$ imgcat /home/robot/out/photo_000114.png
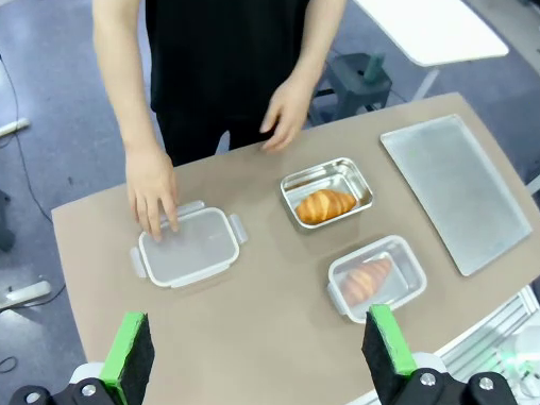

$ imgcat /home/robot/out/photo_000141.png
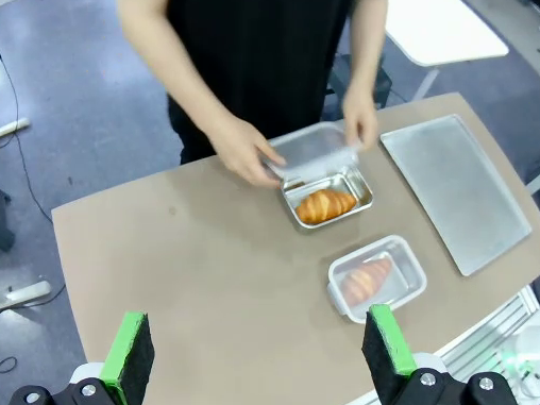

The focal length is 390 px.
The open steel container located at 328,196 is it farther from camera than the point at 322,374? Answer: Yes
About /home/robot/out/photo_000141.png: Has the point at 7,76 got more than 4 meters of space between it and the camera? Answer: No
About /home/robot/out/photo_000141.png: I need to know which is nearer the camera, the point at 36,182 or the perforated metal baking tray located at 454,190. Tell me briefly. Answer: The perforated metal baking tray located at 454,190 is closer.
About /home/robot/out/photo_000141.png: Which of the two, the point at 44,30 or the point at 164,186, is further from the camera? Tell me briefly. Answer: The point at 44,30 is more distant.
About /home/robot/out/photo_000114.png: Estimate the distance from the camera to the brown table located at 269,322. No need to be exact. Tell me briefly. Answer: About 0.7 meters from the camera.
